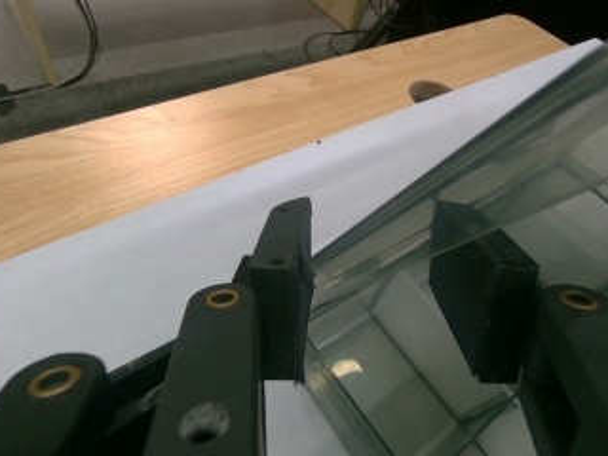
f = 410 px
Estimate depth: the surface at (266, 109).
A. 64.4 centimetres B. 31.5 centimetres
B
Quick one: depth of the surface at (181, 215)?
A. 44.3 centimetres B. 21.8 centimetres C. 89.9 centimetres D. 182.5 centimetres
B
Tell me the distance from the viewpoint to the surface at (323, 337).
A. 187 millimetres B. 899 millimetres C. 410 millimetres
A
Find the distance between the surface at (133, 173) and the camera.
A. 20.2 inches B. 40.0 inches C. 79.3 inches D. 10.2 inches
D
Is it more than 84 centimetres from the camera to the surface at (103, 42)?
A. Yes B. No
A
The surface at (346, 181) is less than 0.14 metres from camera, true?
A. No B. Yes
A
